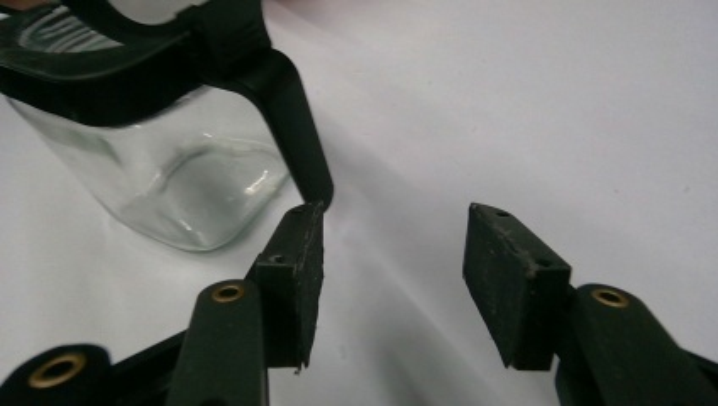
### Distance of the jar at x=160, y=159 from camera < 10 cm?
No.

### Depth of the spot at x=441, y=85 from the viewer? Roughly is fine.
21 cm.

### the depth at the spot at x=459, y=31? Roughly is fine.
25 cm.

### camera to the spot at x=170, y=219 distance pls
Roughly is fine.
16 cm.

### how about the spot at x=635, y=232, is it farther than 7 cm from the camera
Yes.

